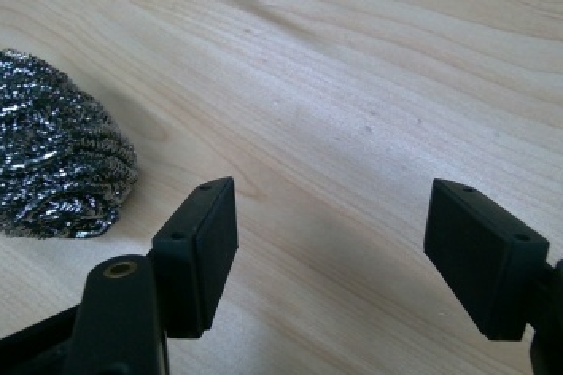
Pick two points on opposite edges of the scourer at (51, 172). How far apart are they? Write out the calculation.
Actual size ≈ 5.7 cm
Edges: (51, 67), (51, 235)
Apparent size = 235 - 67 = 168 px
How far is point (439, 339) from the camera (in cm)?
13.1
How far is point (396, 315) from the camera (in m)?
0.133
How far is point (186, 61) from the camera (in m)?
0.155
